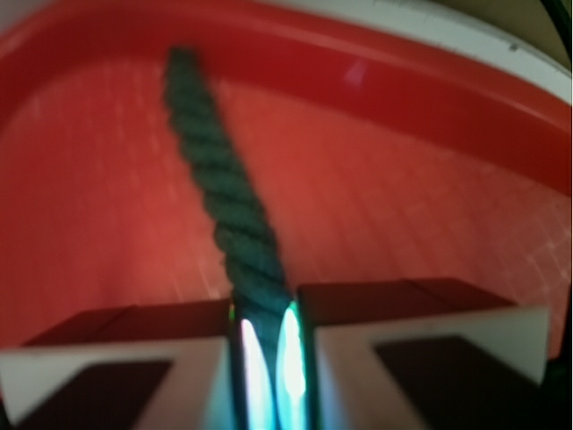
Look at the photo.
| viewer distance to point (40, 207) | 79 millimeters |
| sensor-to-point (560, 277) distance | 75 millimeters |
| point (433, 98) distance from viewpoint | 76 millimeters |
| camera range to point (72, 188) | 80 millimeters |
